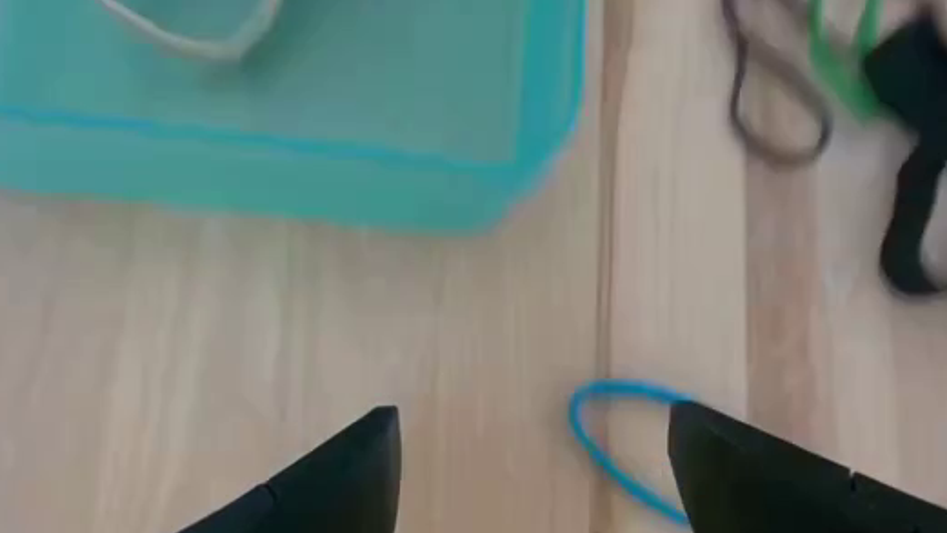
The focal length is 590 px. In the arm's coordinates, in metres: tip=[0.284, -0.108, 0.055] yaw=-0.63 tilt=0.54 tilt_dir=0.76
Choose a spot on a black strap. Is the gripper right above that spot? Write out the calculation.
Black strap: at (915, 70)
Where the gripper would land: (491, 425)
Offset right in the picture ≈ 0.126 m
Offset up in the picture ≈ 0.103 m
Picture right, in the arm's axes = (cos(yaw), sin(yaw)) = (cos(-0.63), sin(-0.63)) = (0.808, -0.589)
Picture up, in the arm's axes = (-sin(yaw), cos(yaw)) = (0.589, 0.808)
Move = offset right * picture right + offset up * picture up = 0.126 * (0.808, -0.589) + 0.103 * (0.589, 0.808) = (0.162, 0.009) m
Goal = tip + move = (0.284, -0.108) + (0.162, 0.009) = (0.446, -0.099) m
Distance to move = sqrt(0.162^2 + 0.009^2) = 0.162 m
Lined up (within 0.02 m)? 0.162 >= 0.02, so no
